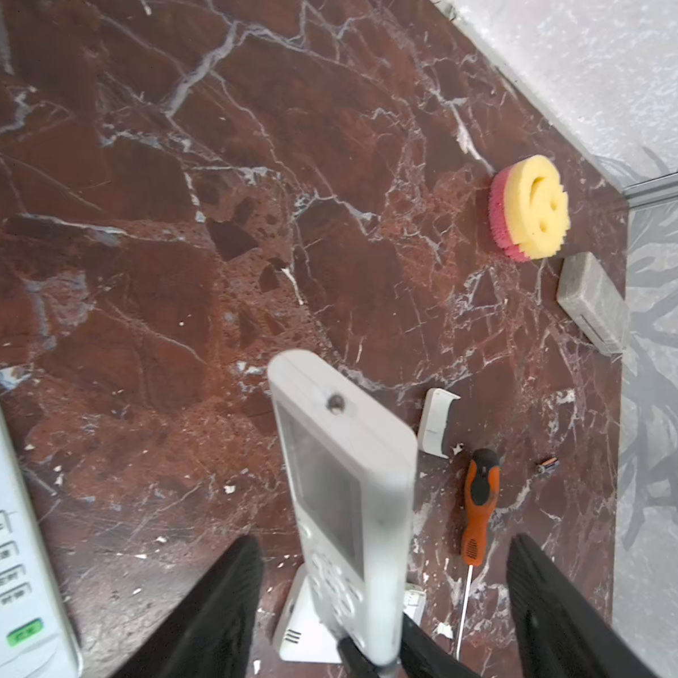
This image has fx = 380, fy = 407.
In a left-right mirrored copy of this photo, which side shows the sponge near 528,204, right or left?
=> Left
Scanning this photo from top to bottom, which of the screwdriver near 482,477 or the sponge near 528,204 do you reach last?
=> The screwdriver
